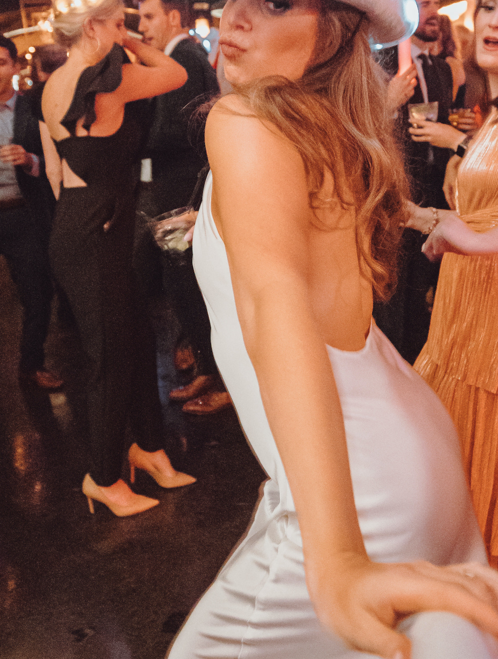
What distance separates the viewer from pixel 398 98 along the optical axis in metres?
2.98

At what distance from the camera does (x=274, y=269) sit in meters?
0.74

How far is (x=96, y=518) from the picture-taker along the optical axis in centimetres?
283

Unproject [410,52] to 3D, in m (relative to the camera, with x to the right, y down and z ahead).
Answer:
(0.91, -1.56, 3.95)

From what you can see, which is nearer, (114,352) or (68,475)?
(114,352)

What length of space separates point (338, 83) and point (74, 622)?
1860 millimetres

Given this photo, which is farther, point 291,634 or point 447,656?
point 291,634

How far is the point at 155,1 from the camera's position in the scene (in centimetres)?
354

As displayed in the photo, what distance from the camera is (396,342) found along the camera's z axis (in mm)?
3781

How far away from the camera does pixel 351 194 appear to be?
881 mm

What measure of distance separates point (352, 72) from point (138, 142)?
6.02 ft

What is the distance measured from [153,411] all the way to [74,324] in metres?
2.61

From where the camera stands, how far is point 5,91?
395cm

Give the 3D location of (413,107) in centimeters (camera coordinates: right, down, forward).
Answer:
(69, -94, 298)

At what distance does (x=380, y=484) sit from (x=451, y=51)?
16.1 ft

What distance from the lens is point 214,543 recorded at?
101 inches

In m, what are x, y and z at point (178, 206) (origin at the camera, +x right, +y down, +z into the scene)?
(-0.35, -0.62, 3.68)

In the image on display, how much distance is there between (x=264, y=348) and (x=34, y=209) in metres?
3.84

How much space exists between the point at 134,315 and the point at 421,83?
219cm

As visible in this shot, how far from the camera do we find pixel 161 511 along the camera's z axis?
111 inches

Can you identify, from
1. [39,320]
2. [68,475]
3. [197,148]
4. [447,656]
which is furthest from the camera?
[39,320]

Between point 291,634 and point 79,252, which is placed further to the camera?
point 79,252

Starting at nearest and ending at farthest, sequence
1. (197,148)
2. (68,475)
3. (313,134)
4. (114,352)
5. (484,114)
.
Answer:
(313,134)
(484,114)
(197,148)
(114,352)
(68,475)
